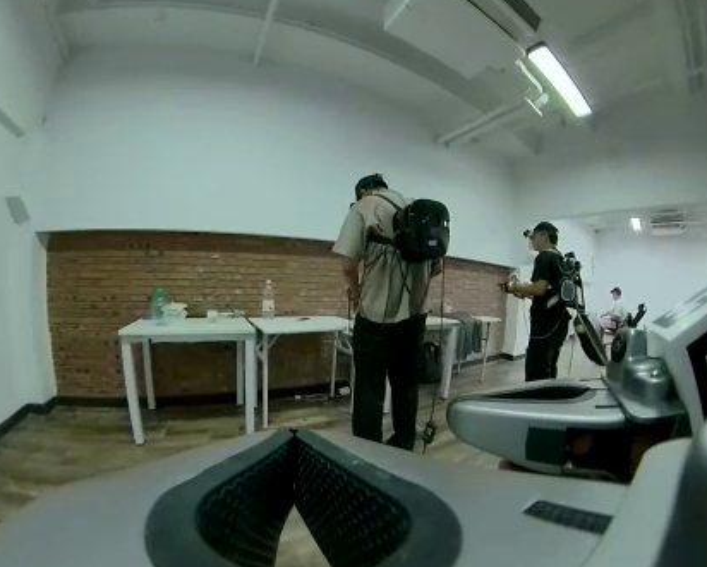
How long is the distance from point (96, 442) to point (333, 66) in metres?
3.629

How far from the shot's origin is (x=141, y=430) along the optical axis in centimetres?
109.0

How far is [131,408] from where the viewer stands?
105.2 centimetres

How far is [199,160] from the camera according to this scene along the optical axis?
165.4cm

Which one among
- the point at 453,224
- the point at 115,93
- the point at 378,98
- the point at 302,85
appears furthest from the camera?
the point at 453,224

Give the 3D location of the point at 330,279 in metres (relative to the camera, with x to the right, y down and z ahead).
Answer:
(-0.207, -0.041, 2.364)

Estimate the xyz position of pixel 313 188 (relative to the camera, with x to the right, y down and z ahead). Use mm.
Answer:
(-322, -817, 2149)

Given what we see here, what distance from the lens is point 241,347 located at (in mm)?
1904

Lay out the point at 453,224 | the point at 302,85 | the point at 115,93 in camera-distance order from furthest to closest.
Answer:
the point at 453,224, the point at 302,85, the point at 115,93

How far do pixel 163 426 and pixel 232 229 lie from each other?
155.2 centimetres

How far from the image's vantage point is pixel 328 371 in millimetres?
2361

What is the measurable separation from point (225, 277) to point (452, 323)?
1.997 m

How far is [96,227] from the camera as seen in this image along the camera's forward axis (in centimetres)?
125.4

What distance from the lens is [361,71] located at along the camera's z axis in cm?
224.6

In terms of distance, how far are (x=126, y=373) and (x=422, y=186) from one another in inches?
123.10

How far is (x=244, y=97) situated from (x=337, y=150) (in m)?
0.934

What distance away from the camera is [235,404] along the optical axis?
1.857 m

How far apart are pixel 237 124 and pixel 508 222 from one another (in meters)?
3.850

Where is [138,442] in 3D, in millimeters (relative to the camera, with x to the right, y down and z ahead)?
(-1275, 976, 1062)

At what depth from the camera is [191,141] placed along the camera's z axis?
161.4cm

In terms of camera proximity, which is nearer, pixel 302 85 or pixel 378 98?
pixel 302 85

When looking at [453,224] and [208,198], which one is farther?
[453,224]
